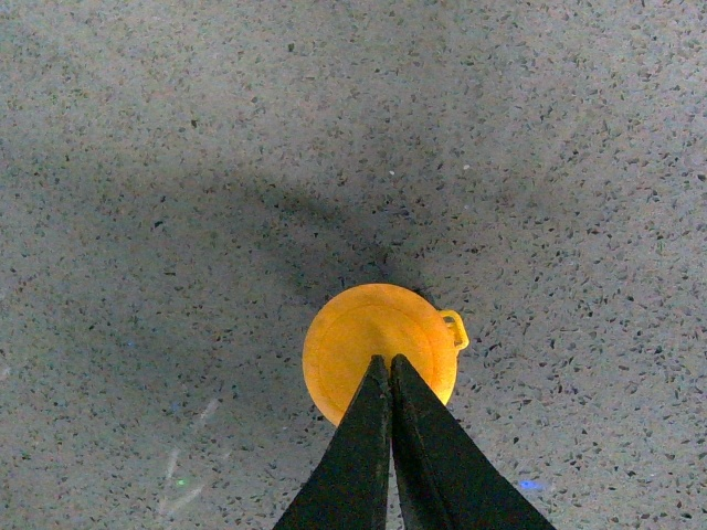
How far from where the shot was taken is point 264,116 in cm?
19.5

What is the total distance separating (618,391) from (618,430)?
0.045ft

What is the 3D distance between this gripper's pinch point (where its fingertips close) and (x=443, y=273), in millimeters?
82

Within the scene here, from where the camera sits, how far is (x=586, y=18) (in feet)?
0.56

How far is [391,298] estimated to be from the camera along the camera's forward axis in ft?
0.35

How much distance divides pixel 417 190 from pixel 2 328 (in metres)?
0.21

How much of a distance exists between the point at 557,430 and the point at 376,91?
15.3cm

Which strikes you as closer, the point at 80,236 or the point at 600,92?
the point at 600,92

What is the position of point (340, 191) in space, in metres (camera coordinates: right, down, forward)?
(-0.005, -0.033, 0.186)

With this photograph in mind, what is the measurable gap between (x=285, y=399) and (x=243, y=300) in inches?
1.80

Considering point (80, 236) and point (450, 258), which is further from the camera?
point (80, 236)

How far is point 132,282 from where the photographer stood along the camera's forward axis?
8.00 inches

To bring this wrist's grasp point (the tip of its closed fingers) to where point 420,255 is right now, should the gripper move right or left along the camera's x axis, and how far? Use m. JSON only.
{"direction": "right", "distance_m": 0.019}

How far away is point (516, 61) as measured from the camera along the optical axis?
0.17m

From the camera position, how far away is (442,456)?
0.07 meters

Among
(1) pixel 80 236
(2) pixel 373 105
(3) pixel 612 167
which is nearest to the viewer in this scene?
(3) pixel 612 167

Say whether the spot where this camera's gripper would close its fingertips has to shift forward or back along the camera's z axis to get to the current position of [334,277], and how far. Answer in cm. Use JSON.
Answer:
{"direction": "forward", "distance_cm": 8.4}

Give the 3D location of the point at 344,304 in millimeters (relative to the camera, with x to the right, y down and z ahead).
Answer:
(-2, 8, 108)

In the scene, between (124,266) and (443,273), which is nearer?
(443,273)

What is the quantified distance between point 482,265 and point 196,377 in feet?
0.43

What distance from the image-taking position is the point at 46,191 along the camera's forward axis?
0.709 ft

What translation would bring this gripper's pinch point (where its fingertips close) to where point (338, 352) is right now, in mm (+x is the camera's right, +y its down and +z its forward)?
(-12, -2, 7)

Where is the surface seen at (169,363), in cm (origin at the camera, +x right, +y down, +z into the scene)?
(-8.3, 4.2, 19.7)

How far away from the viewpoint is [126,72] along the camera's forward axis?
0.21 m

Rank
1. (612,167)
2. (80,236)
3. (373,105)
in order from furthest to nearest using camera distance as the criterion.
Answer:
1. (80,236)
2. (373,105)
3. (612,167)

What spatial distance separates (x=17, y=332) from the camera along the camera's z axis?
0.705ft

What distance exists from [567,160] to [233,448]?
18.0 centimetres
